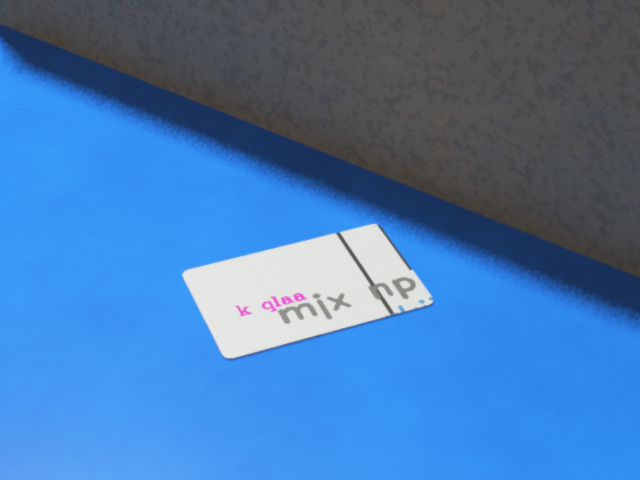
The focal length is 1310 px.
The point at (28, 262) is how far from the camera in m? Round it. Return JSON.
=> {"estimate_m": 0.52}
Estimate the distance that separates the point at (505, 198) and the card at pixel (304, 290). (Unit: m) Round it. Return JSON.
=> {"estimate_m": 0.09}
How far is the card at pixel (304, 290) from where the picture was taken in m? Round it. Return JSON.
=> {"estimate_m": 0.51}
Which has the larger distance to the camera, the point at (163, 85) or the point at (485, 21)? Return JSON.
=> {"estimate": "point at (163, 85)"}
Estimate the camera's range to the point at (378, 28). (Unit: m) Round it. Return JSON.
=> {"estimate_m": 0.53}
